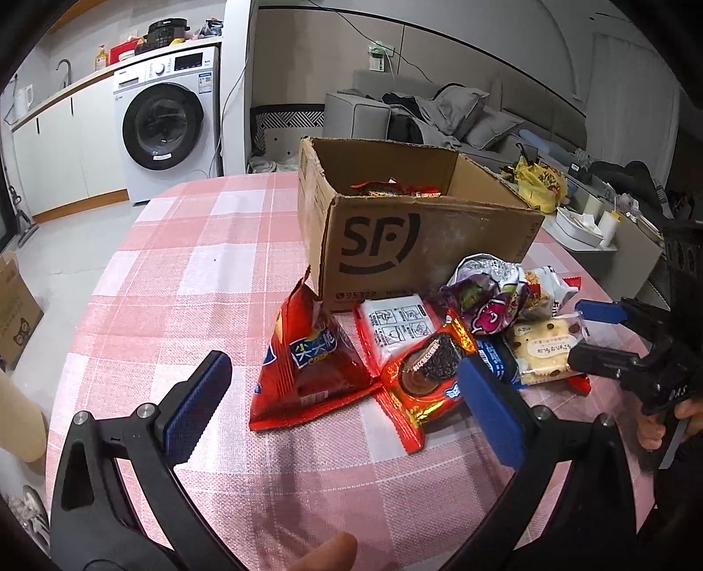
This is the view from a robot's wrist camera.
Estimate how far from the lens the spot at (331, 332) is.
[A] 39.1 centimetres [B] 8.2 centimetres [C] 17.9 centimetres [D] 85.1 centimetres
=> [C] 17.9 centimetres
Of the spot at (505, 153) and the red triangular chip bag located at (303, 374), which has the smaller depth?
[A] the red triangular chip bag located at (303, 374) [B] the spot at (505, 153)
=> [A] the red triangular chip bag located at (303, 374)
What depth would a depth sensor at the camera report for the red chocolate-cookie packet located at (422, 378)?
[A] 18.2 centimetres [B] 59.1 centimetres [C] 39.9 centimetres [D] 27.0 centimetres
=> [A] 18.2 centimetres
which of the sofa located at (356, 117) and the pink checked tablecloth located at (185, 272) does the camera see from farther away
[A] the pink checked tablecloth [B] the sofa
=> [B] the sofa
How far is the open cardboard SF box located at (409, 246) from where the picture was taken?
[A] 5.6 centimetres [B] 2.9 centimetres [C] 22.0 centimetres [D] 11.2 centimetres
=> [C] 22.0 centimetres
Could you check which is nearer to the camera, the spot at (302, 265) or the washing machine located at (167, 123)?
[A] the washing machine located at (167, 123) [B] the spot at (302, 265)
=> [B] the spot at (302, 265)
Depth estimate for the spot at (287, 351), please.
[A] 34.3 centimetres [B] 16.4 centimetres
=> [B] 16.4 centimetres
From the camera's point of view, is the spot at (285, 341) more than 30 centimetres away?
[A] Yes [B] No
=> [B] No
